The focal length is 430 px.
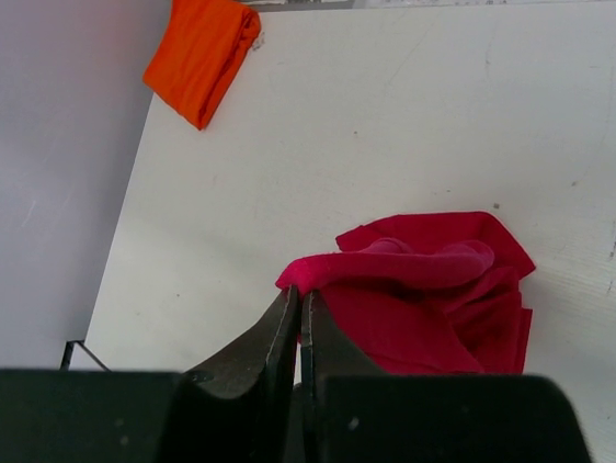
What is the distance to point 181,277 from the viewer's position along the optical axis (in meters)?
0.742

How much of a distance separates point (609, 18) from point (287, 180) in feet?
1.340

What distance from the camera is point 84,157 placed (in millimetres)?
856

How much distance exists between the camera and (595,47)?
412mm

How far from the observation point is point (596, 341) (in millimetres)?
373

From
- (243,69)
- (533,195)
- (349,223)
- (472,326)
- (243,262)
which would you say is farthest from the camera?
(243,69)

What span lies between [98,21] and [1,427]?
3.098 feet

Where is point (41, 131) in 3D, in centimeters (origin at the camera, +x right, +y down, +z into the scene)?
(-48.1, -18.1, 78.8)

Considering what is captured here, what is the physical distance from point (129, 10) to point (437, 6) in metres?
0.608

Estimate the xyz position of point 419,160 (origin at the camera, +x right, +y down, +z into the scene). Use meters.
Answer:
(0.132, -0.083, 0.507)

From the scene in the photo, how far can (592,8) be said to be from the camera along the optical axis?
0.419 m

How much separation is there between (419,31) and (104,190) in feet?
2.265

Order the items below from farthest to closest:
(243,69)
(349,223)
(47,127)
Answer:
1. (47,127)
2. (243,69)
3. (349,223)

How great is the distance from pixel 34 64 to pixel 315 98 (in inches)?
19.95

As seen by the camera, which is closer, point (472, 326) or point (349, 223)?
point (472, 326)

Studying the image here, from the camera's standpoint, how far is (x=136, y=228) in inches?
33.36

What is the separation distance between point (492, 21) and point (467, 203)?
8.15 inches

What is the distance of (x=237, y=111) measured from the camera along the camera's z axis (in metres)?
0.714

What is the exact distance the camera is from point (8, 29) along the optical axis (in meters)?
0.715

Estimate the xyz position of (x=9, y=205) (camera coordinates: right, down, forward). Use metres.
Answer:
(-0.538, -0.046, 0.783)

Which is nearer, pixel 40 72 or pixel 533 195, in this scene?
pixel 533 195

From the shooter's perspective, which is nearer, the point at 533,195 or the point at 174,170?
the point at 533,195

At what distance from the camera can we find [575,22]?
1.396 ft
